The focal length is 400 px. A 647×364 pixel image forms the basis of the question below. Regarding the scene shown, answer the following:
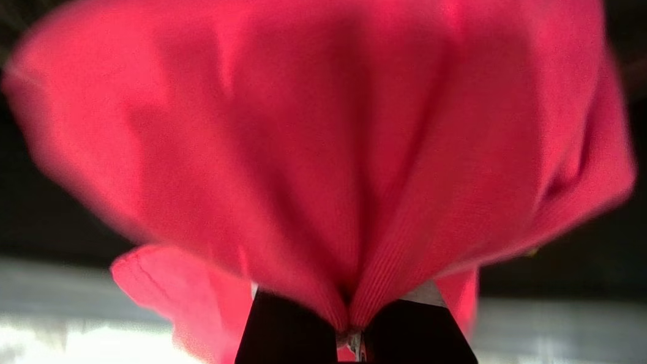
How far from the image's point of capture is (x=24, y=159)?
0.585 feet

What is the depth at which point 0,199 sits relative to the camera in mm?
168

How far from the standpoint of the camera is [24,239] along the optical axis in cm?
17.1

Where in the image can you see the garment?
(326, 148)

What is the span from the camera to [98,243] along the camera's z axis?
0.628 ft

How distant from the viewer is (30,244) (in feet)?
0.568

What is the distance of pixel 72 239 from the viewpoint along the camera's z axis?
0.185 metres

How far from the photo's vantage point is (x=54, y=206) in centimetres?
18.3
